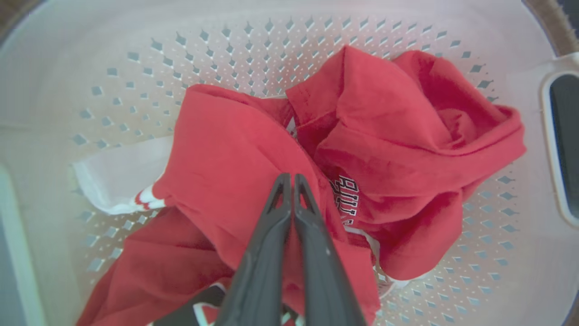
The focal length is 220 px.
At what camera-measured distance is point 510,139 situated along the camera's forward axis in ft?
0.307

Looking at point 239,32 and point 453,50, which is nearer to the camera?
point 239,32

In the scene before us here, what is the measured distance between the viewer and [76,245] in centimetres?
9.9

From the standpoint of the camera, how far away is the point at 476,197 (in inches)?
7.08

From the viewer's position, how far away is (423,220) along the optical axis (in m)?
0.147

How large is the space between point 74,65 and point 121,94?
3.5 cm

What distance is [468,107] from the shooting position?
0.116m

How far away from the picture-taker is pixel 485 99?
4.35 inches

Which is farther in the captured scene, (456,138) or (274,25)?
(274,25)

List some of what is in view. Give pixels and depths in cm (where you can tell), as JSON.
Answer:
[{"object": "perforated basket", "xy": [135, 58], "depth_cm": 12.5}, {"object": "red clothing", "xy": [235, 150]}]

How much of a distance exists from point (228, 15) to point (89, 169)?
0.381ft

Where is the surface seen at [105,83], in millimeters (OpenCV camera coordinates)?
(-106, -51, 118)

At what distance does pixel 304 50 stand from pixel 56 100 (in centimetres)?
15.7

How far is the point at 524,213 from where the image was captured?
0.151m

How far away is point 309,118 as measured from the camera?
0.158 m

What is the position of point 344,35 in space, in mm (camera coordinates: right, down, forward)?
(40, -107, 166)

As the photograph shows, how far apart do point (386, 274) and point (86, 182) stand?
0.692 feet

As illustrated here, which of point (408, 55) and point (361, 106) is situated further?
point (408, 55)
